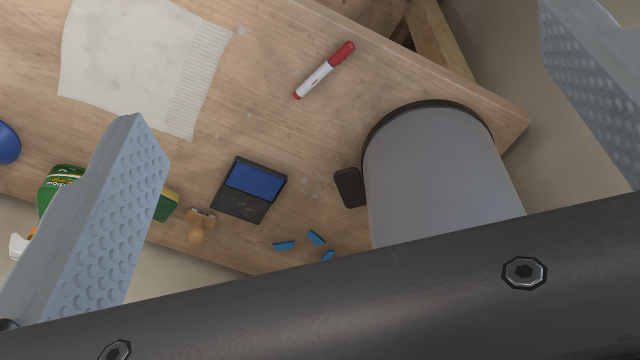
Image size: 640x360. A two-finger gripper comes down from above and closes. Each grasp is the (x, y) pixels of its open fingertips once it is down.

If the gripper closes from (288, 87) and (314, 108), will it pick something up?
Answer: No

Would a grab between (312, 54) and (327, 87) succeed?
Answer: Yes

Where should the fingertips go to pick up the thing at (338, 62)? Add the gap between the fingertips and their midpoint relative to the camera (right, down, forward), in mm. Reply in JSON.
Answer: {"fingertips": [[313, 62], [329, 76]], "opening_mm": 37, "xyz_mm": [3, -186, 903]}

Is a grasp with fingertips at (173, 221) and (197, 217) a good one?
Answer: No

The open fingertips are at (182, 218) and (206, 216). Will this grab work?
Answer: No

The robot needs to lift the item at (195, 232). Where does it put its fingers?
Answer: [[185, 223], [211, 235]]

